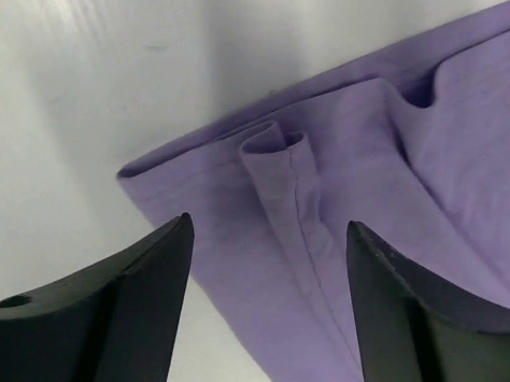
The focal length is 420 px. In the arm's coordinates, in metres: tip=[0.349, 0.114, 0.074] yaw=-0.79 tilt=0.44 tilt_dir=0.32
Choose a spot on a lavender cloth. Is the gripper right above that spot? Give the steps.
Lavender cloth: pixel (498, 183)
Spot straight below the gripper: (252, 168)
Gap right in the picture ≈ 0.142 m
Gap up in the picture ≈ -0.028 m
Picture right, in the arm's axes = (cos(yaw), sin(yaw)) = (cos(-0.79), sin(-0.79)) = (0.704, -0.710)
Picture up, in the arm's axes = (-sin(yaw), cos(yaw)) = (0.710, 0.704)
Move = gap right × picture right + gap up × picture up = 0.142 × (0.704, -0.710) + (-0.028) × (0.710, 0.704) = (0.080, -0.121) m
New position = tip + move = (0.349, 0.114) + (0.080, -0.121) = (0.429, -0.007) m
Length of the move = √(0.080² + (-0.121)²) = 0.145 m
Lined up (within 0.02 m)? 0.145 ≥ 0.02, so no
